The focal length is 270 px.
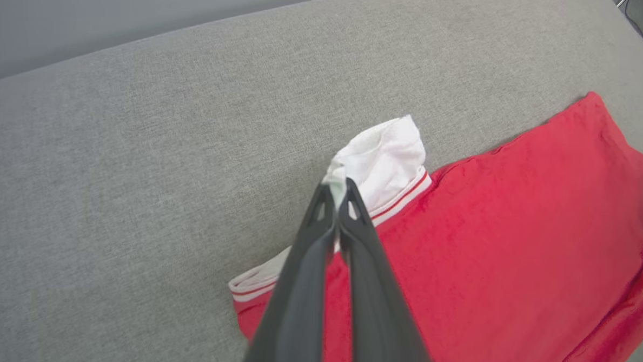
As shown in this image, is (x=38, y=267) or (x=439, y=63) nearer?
(x=38, y=267)

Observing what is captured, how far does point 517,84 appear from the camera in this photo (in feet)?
0.910

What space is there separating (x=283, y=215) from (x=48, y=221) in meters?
0.163

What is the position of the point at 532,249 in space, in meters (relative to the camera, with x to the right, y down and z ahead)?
(0.193, 0.063, 0.234)

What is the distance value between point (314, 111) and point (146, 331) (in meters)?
0.201

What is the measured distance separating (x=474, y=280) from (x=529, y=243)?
0.234ft

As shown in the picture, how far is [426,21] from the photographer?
0.943 feet

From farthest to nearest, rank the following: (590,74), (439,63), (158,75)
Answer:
(590,74)
(439,63)
(158,75)

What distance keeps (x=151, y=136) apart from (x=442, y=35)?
30.7cm

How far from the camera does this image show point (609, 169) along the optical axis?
0.895 ft

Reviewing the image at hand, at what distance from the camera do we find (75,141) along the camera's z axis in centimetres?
19.7

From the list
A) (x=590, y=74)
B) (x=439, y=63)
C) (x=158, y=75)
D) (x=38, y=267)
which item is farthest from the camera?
(x=590, y=74)

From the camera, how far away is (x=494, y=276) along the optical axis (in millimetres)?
221

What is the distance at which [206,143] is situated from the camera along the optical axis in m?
0.209

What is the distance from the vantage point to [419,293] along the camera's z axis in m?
0.207

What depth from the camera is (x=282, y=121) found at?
0.223m

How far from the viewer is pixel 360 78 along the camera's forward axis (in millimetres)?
247

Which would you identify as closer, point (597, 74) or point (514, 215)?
point (514, 215)

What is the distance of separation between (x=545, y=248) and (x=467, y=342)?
0.385ft

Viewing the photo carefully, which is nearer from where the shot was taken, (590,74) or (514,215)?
(514,215)

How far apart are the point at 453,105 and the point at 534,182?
0.355 ft

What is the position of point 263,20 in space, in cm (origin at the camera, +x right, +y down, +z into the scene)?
(-5.9, -16.5, 26.3)

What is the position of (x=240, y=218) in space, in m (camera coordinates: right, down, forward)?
(-0.059, 0.027, 0.199)
